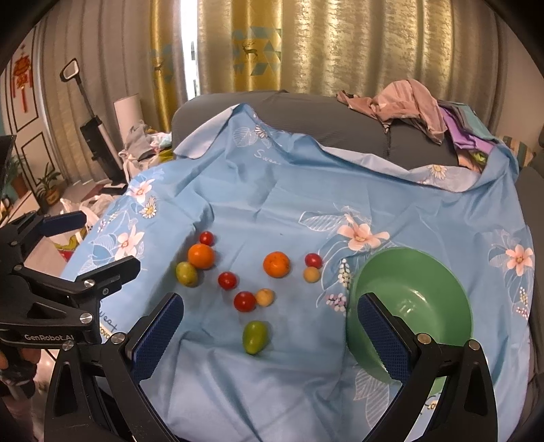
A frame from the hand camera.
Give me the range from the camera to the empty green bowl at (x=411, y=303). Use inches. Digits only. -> 10.7
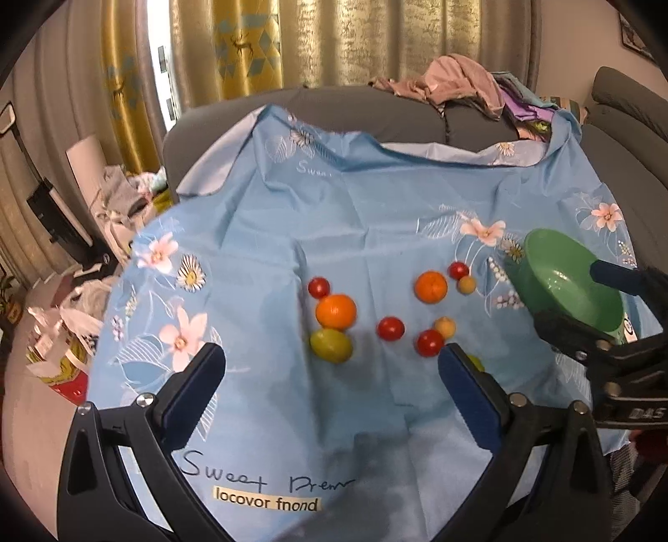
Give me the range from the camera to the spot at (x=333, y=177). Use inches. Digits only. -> 22.0
